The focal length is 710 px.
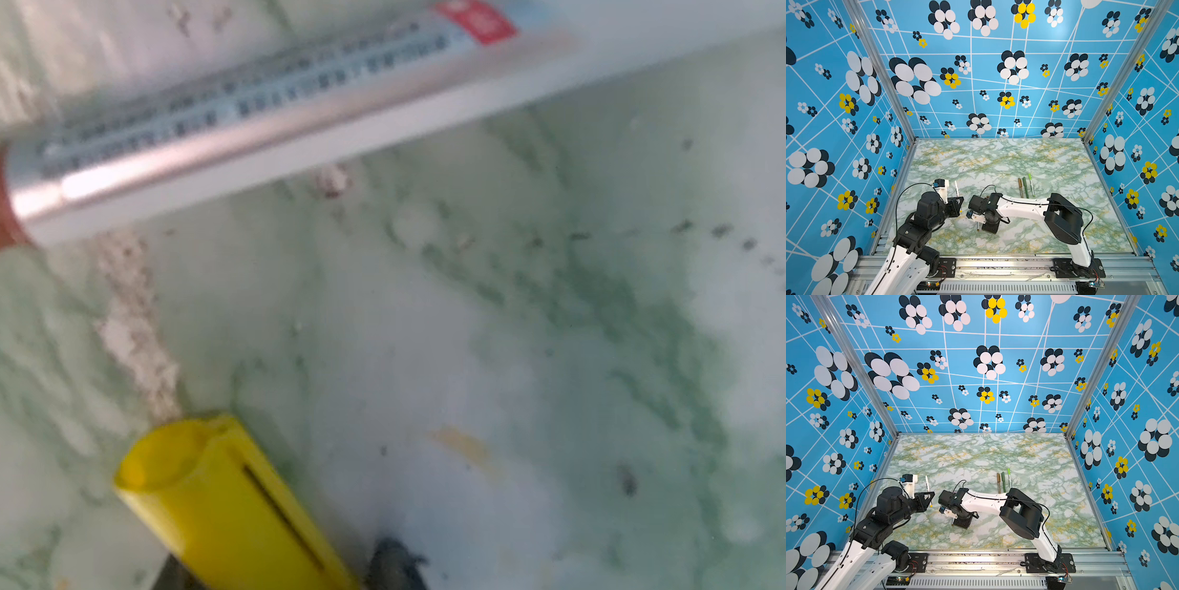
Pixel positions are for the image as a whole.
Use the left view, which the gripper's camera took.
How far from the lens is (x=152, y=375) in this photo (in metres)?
0.084

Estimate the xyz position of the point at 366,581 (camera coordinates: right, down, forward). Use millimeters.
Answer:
(-4, 35, 102)

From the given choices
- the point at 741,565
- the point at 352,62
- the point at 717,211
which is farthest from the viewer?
the point at 741,565

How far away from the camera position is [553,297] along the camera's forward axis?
0.275ft

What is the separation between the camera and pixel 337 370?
0.086 meters

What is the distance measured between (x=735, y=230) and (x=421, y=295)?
3.4 centimetres

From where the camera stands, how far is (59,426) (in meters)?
0.086

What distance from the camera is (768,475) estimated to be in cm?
10.0

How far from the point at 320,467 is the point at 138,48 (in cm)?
5.4

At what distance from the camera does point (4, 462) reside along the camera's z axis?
8.8 cm

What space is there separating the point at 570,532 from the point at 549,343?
2.9 cm

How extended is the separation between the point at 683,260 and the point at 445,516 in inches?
1.68

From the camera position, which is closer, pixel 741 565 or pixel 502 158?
pixel 502 158

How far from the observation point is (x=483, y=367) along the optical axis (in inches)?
3.46

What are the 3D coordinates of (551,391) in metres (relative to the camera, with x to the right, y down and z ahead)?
(0.018, 0.010, 0.090)

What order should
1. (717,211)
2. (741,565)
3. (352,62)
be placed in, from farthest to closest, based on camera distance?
(741,565) → (717,211) → (352,62)

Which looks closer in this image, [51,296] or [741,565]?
[51,296]

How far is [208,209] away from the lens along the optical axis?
7.4 centimetres

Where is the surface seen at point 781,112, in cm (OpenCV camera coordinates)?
(3.8, -1.8, 7.6)

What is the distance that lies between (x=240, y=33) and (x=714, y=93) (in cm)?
4.7

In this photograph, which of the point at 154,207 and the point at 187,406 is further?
the point at 187,406

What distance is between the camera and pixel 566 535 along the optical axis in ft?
0.337
